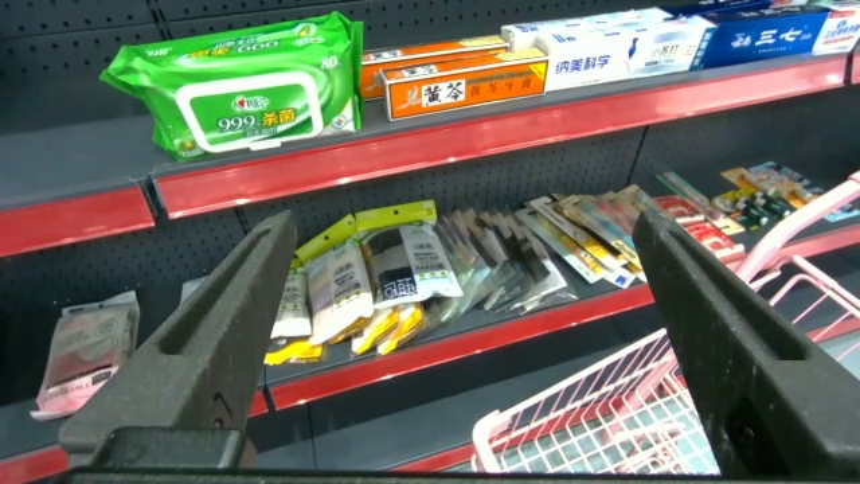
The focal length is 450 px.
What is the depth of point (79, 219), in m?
0.412
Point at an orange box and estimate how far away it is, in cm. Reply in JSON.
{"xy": [432, 88], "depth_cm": 46.0}
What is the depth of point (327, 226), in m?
0.870
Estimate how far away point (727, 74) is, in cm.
54.4
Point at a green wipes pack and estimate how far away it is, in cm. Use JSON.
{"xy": [249, 88], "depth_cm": 37.5}
